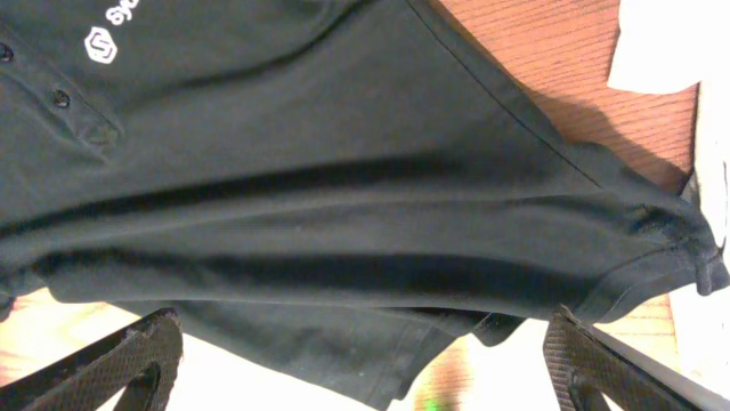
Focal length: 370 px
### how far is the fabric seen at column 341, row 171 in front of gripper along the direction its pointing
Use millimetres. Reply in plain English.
Estimated 185 mm.

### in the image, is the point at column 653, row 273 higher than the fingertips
Yes.

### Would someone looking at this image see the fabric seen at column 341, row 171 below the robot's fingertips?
No.

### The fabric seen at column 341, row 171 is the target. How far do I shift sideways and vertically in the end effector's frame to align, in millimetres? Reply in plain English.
The gripper should go 16 mm left and 20 mm down.

